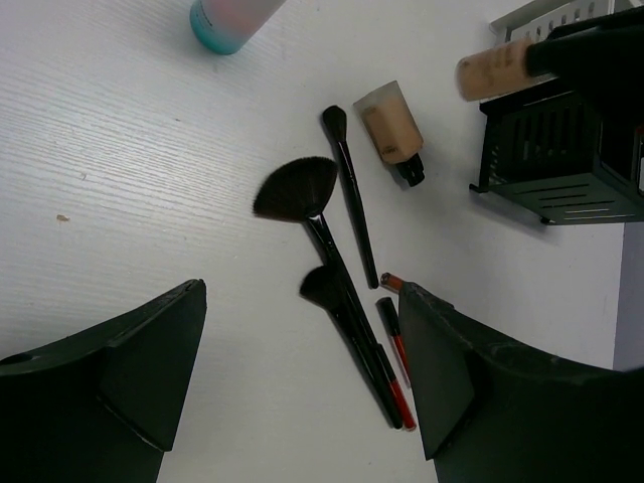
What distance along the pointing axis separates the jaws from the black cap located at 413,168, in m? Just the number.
0.220
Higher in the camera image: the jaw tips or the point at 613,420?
the jaw tips
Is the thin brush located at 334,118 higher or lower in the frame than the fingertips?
higher
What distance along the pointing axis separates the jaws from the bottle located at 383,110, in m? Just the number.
0.238
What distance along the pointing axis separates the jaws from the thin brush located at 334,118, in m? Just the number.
0.224
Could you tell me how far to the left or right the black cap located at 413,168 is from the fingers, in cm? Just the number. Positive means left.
-10.0
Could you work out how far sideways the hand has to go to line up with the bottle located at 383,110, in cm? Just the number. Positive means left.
-6.6
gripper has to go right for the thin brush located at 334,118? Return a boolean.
true
